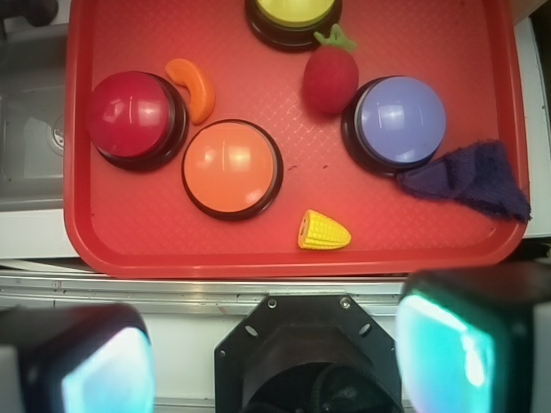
The width across the red button works out to 81 millimetres.
From the lens, the red button is about 259 millimetres away.
